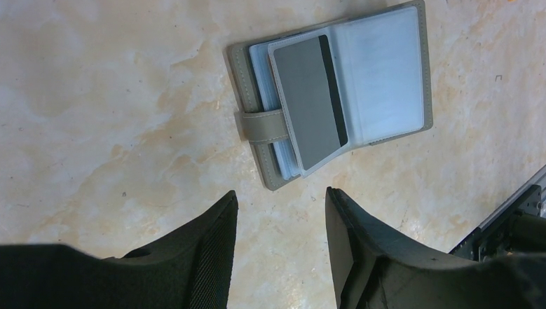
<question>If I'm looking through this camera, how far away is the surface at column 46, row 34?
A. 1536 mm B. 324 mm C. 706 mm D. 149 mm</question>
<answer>D. 149 mm</answer>
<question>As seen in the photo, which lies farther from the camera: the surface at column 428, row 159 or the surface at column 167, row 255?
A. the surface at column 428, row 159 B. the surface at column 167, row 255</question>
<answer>A. the surface at column 428, row 159</answer>
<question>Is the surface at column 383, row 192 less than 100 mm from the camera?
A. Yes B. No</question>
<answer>B. No</answer>
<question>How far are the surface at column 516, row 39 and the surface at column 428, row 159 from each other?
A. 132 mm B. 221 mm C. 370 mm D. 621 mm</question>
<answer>B. 221 mm</answer>
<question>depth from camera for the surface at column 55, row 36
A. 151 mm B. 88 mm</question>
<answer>A. 151 mm</answer>
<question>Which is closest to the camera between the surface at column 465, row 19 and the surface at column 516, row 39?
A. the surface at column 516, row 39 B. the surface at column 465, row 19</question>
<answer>B. the surface at column 465, row 19</answer>
